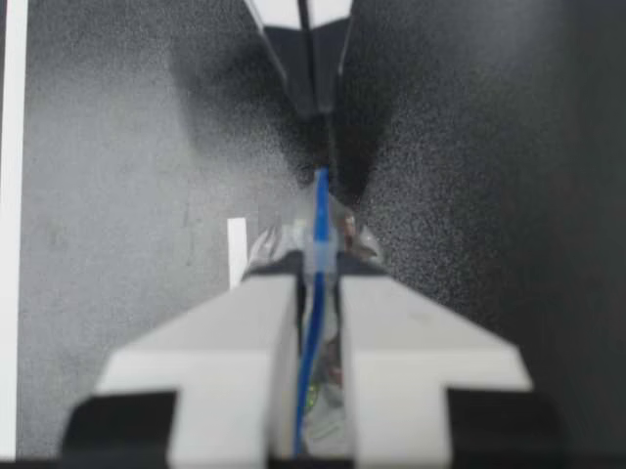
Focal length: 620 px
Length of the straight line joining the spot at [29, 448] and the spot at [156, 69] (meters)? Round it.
0.19m
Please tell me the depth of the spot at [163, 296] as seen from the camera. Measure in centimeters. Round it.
30cm
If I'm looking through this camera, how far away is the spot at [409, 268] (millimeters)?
299mm
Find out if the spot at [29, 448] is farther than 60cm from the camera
No
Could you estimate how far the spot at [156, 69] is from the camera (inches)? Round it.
12in
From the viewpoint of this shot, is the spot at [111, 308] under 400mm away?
Yes
